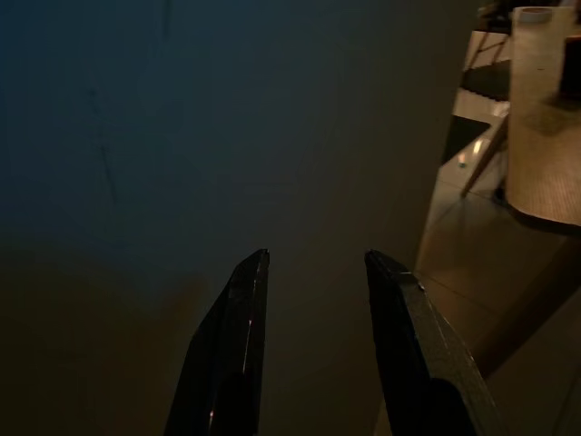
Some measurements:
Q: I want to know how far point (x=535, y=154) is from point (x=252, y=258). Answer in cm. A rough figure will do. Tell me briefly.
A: About 50 cm, straight-line.
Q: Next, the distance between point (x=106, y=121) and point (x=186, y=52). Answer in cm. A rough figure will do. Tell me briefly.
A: Somewhere around 4 cm.
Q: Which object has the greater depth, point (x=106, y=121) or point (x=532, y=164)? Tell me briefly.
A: Point (x=532, y=164), it's more distant.
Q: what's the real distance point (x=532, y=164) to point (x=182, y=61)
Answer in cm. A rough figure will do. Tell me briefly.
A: About 47 cm.
